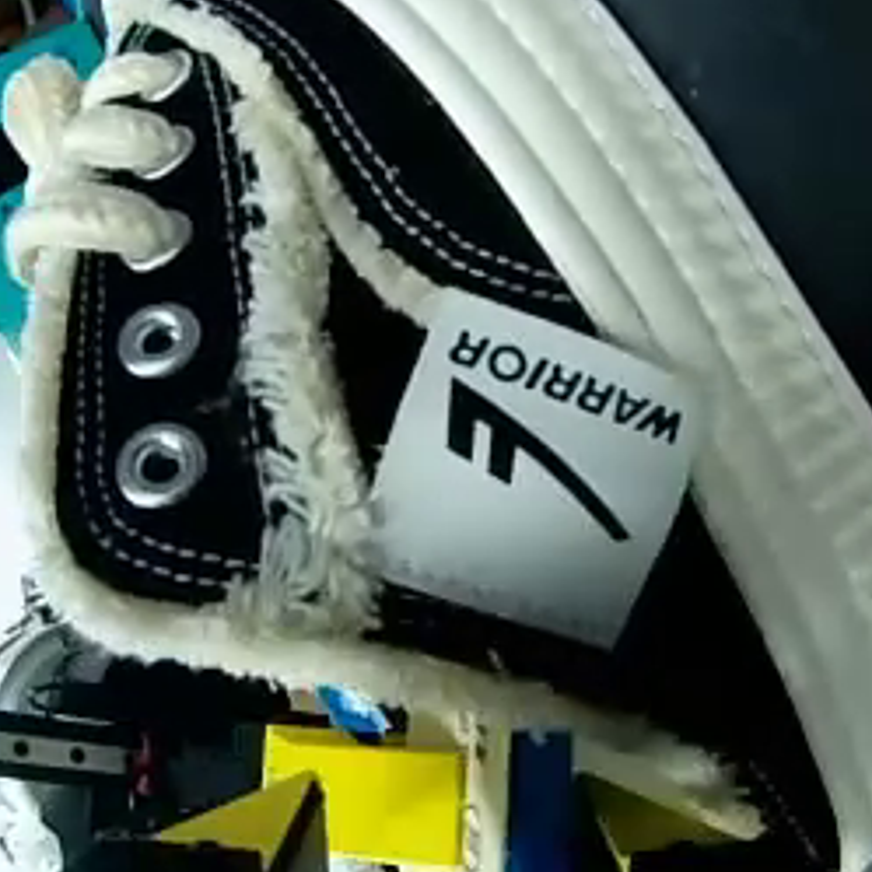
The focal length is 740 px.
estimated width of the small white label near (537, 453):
3.4 cm
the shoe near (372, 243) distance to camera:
9.4 cm
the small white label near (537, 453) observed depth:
8.3 cm
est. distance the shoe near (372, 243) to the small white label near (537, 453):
3.6 cm
